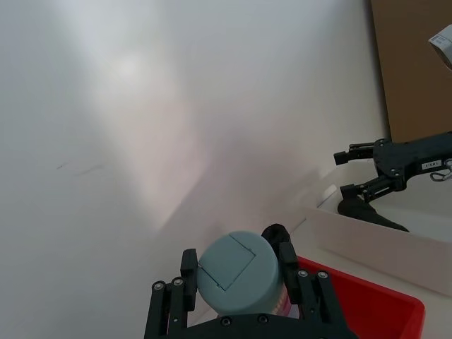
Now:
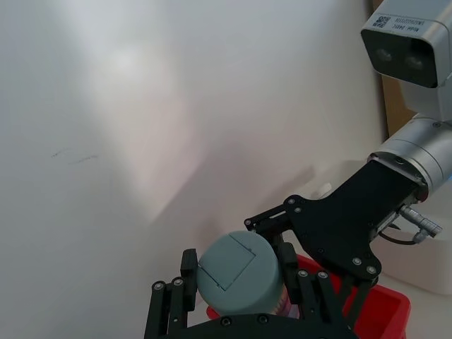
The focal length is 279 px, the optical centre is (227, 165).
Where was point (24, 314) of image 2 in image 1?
[32, 329]
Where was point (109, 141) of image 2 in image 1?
[114, 150]
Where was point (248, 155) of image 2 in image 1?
[253, 158]
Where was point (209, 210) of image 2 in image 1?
[215, 216]
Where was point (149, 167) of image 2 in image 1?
[154, 175]
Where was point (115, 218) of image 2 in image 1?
[121, 228]
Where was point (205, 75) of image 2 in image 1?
[208, 79]
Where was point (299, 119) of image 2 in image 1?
[302, 121]
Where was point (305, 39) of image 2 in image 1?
[306, 41]
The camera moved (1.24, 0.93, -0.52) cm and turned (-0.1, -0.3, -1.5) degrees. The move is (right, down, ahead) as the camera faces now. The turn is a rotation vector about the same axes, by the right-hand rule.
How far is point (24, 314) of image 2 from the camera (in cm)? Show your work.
In image 1: (32, 329)
Lens distortion: small
Corrected for the turn = (32, 329) rotated by (0.1, 0.3, 1.5) degrees = (30, 323)
Parallax in y = 323 - 314 = 9 px, too small to triangulate
Estimated depth ≈ 38.2 cm
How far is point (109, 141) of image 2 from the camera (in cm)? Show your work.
In image 1: (114, 150)
Lens distortion: small
Corrected for the turn = (114, 150) rotated by (0.1, 0.3, 1.5) degrees = (116, 147)
Parallax in x = 116 - 109 = 7 px, too small to triangulate
Estimated depth ≈ 43.8 cm
